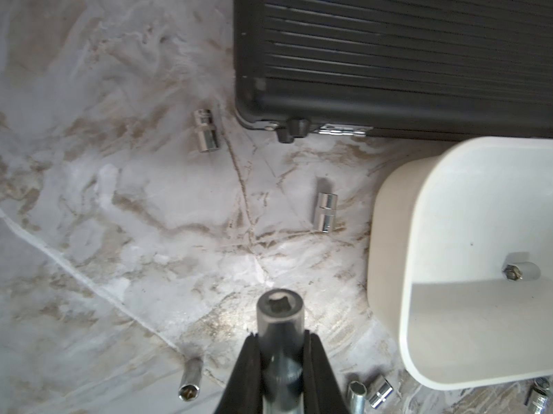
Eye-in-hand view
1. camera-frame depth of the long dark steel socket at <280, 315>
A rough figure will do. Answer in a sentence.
The long dark steel socket at <280, 315> is at a depth of 72mm.
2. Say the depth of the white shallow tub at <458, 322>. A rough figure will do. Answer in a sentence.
The white shallow tub at <458, 322> appears at a camera distance of 221mm.
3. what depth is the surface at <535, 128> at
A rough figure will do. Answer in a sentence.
Looking through the camera, the surface at <535, 128> is about 150mm away.
